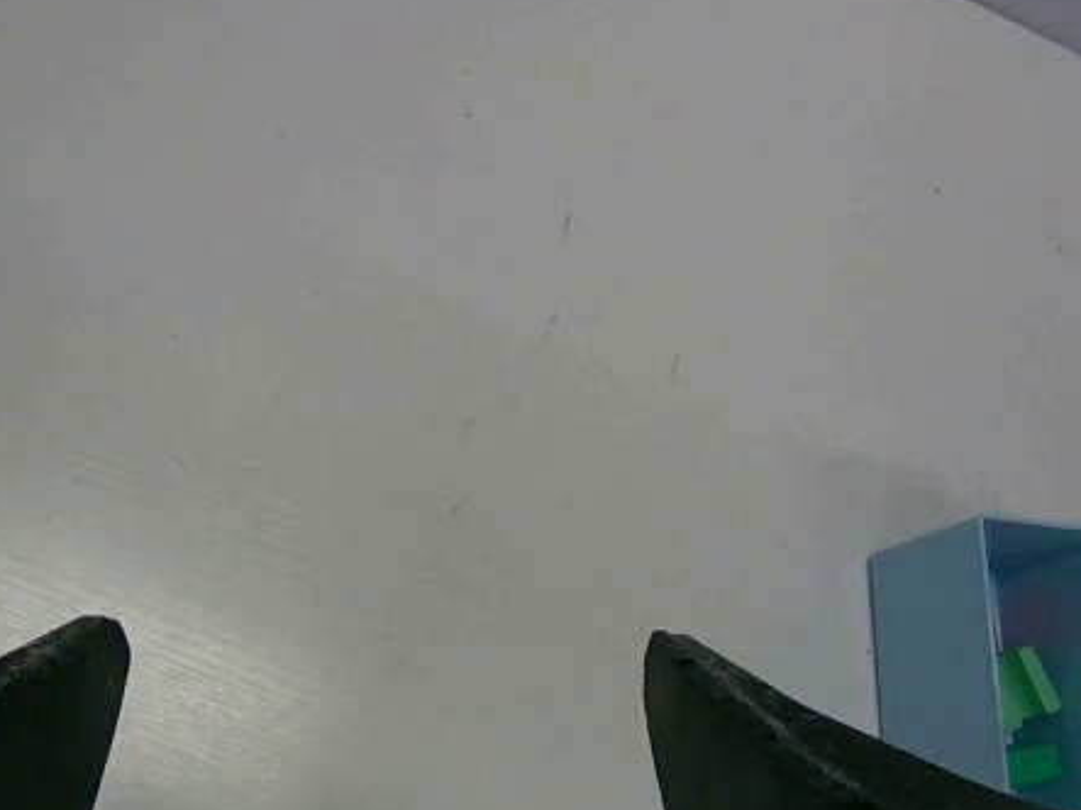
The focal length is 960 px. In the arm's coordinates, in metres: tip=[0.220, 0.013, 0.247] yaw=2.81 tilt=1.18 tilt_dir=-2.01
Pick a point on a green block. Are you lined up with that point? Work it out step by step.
Green block: at (1033, 762)
Where the gripper would land if it went straight down: (259, 748)
Offset right in the picture ≈ 0.327 m
Offset up in the picture ≈ -0.003 m
Picture right, in the arm's axes = (cos(yaw), sin(yaw)) = (cos(2.81), sin(2.81)) = (-0.946, 0.326)
Picture up, in the arm's axes = (-sin(yaw), cos(yaw)) = (-0.326, -0.946)
Move = offset right × picture right + offset up × picture up = 0.327 × (-0.946, 0.326) + (-0.003) × (-0.326, -0.946) = (-0.308, 0.109) m
Goal = tip + move = (0.220, 0.013) + (-0.308, 0.109) = (-0.088, 0.122) m
Distance to move = √((-0.308)² + 0.109²) = 0.327 m
Lined up (within 0.02 m)? 0.327 ≥ 0.02, so no
